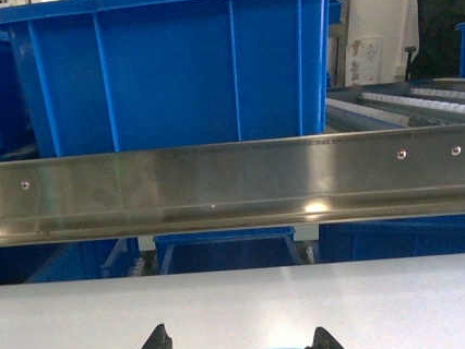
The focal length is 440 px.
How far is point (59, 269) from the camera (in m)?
0.80
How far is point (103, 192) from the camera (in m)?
0.48
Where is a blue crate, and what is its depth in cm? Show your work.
Position in the image: (204, 62)
Endpoints: (23, 83), (325, 51)
Apparent size = √((325 - 23)² + (83 - 51)²) = 304 px
Physical size ≈ 30.7 cm
Distance = focal length · physical size / apparent size = 440 · 30.7 / 304 = 44.4 cm
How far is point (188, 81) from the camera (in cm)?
44.0
